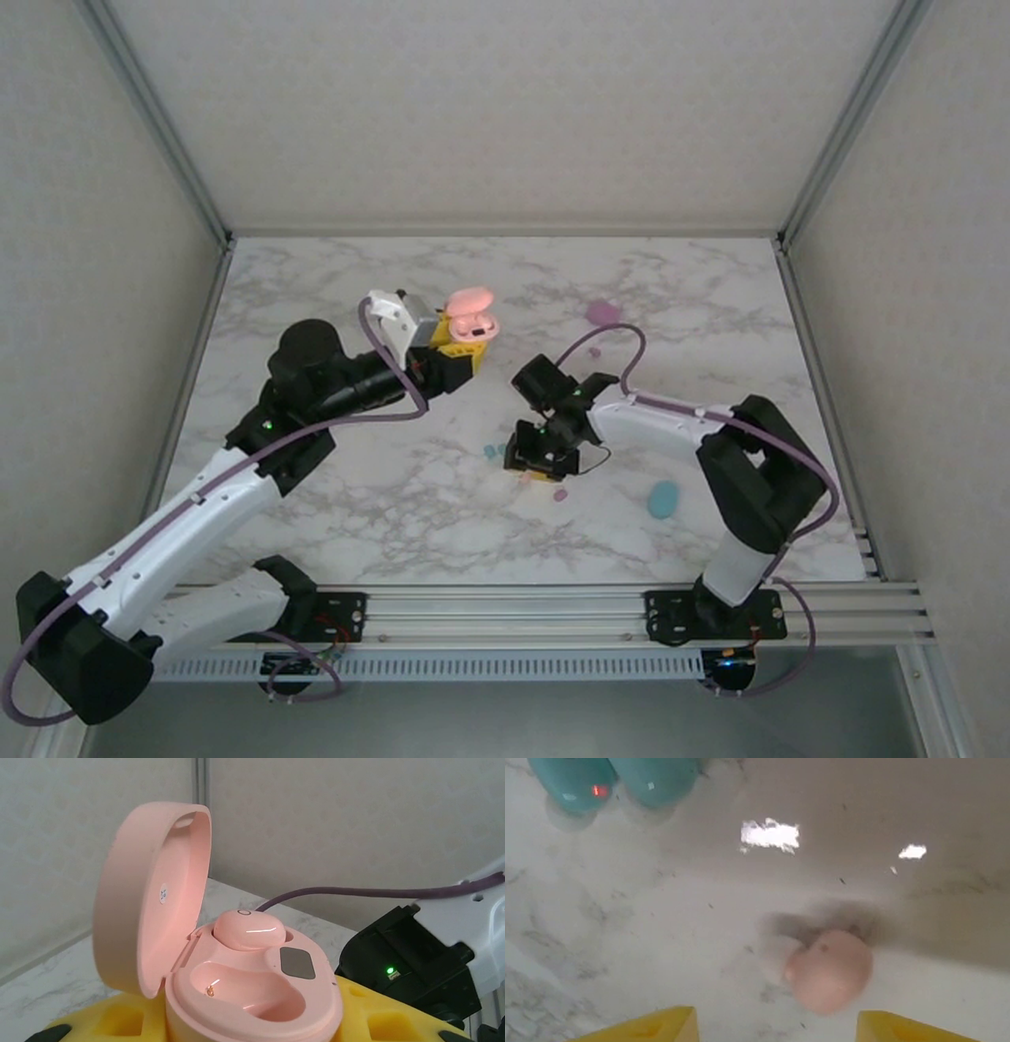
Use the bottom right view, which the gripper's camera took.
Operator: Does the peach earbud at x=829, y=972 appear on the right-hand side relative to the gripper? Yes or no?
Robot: yes
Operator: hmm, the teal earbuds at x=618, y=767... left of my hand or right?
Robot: left
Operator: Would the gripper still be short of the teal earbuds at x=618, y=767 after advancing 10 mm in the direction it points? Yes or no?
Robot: yes
